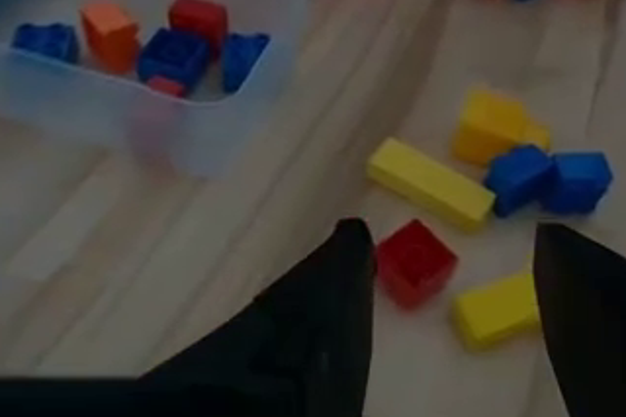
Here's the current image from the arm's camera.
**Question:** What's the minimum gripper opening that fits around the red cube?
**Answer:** 3.7 cm.

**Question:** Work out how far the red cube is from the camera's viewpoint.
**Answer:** 31.4 cm.

